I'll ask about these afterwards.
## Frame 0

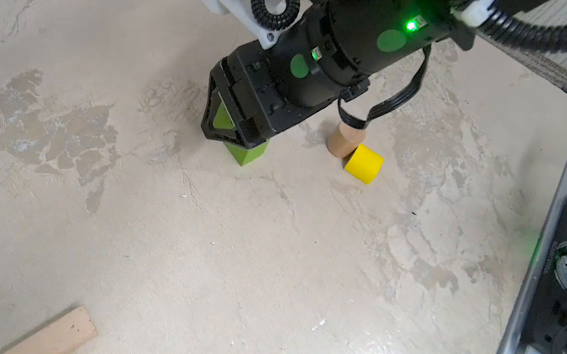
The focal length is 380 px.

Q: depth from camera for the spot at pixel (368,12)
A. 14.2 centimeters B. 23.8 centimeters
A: B
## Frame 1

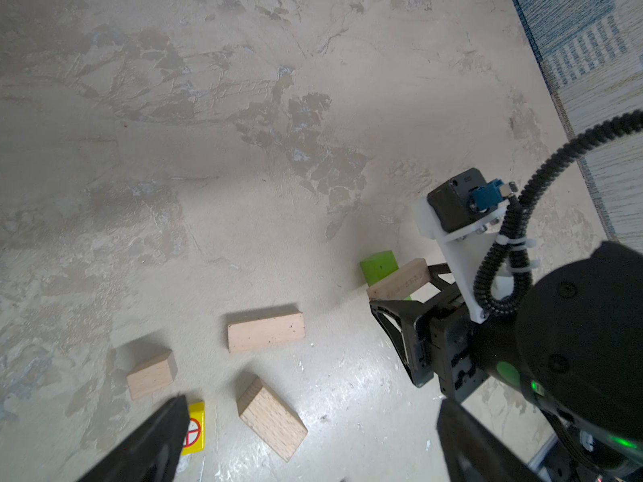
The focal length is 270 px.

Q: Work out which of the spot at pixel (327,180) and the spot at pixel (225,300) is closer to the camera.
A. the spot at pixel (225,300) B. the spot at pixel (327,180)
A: A
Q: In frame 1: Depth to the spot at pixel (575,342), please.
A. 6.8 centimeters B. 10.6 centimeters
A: B
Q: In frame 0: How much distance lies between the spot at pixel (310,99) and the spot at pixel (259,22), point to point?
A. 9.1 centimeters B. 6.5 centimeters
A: B
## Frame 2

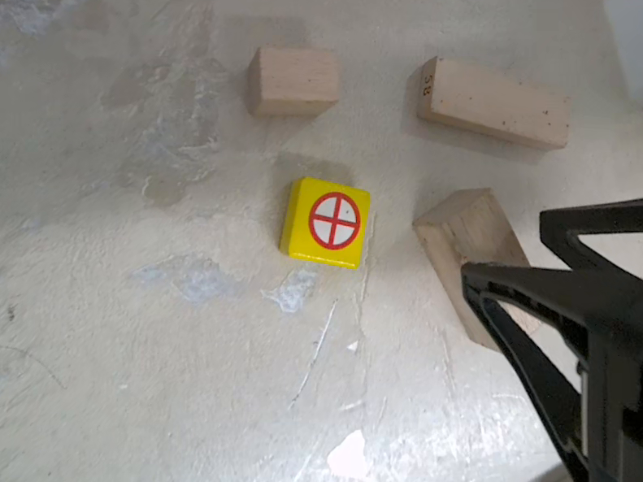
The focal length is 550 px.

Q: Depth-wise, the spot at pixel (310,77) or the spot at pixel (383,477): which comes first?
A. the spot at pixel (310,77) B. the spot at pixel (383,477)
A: A
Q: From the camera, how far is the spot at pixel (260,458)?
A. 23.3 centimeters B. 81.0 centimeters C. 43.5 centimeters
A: A
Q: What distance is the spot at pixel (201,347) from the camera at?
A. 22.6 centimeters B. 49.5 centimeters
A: A
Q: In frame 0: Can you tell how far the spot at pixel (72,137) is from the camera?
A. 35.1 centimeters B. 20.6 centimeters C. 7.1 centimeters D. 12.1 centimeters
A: A
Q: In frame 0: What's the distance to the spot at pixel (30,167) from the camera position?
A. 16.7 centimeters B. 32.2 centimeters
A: B
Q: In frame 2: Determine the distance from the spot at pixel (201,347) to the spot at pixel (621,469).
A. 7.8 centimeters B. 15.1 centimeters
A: B
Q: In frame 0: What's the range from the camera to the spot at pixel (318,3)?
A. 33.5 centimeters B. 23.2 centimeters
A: B
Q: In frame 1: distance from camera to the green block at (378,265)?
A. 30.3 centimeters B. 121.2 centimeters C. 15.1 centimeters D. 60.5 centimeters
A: A
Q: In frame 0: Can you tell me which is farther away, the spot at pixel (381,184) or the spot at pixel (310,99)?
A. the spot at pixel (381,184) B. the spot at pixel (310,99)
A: A
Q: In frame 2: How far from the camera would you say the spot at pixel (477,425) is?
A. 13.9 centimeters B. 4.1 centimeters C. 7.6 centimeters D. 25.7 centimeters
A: D
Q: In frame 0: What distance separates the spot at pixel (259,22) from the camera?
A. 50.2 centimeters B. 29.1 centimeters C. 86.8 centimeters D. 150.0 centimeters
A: B
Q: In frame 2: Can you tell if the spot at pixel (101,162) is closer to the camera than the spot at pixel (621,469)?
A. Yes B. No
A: B
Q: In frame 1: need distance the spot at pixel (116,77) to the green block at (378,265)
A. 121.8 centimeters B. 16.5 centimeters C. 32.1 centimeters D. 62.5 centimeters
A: C
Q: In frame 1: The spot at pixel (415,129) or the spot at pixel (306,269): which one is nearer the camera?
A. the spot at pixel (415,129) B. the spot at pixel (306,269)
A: B
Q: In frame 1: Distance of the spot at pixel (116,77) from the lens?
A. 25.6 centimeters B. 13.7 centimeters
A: A
